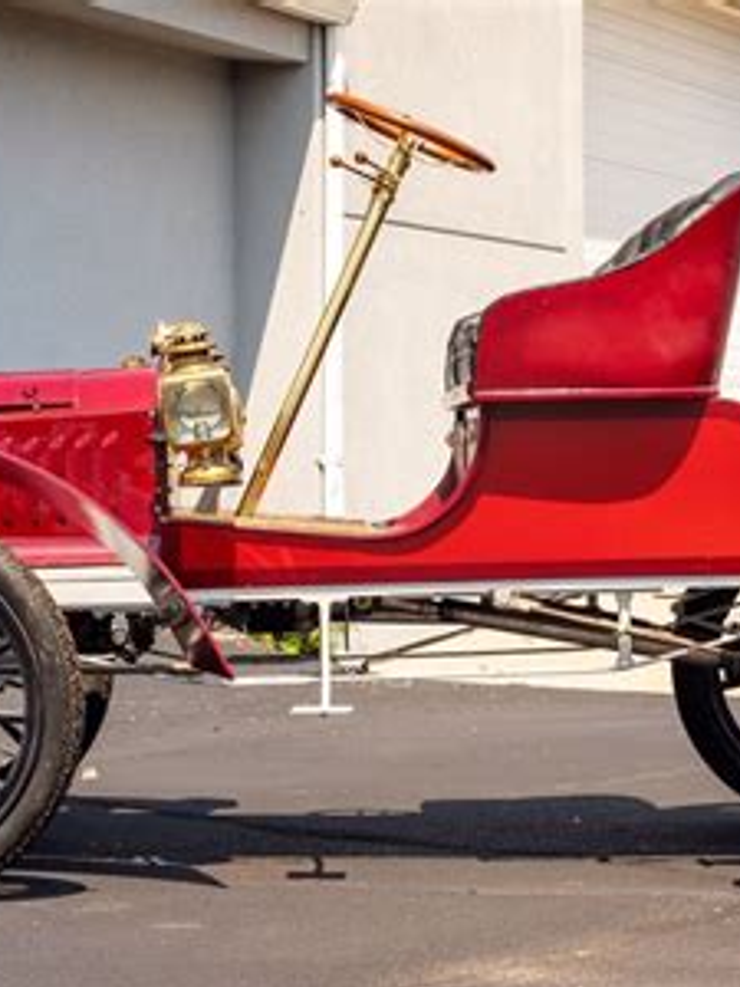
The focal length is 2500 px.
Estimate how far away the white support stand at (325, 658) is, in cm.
599.8
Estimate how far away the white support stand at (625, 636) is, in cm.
615.6
